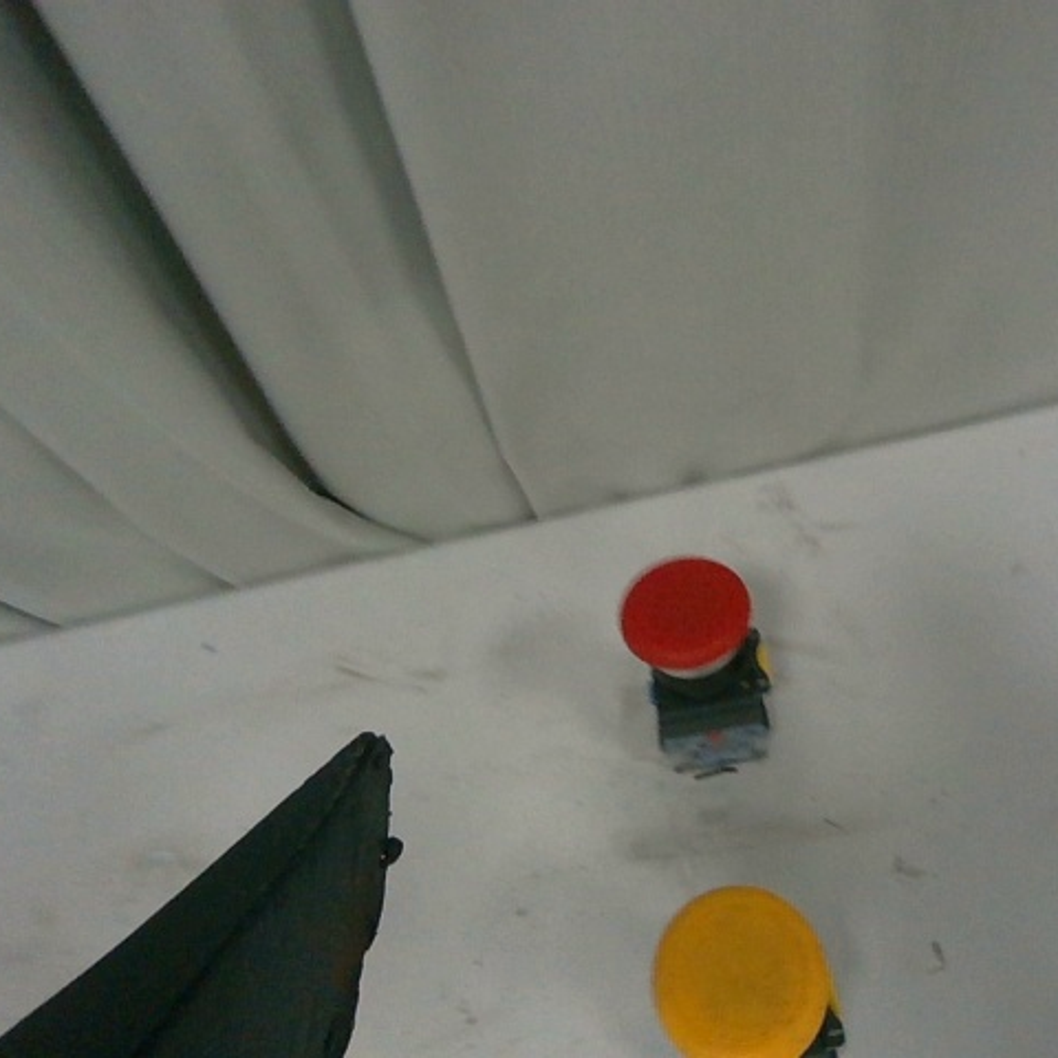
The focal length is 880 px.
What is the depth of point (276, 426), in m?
0.305
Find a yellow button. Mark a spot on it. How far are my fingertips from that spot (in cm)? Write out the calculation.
Where the fingertips would meet: at (712, 736), depth ≈ 10.0 cm
Yellow button: at (743, 966), depth ≈ 18.7 cm
Forward = object depth - fingertip depth = 18.7 - 10.0 = 8.7 cm
Right of the fingertips ≈ 1.4 cm
Down from the fingertips ≈ 6.9 cm
Distance = √(forward² + right² + down²) = √(8.7² + 1.4² + 6.9²) = 11.2 cm
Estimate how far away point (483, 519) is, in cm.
37.2
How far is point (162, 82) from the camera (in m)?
0.202
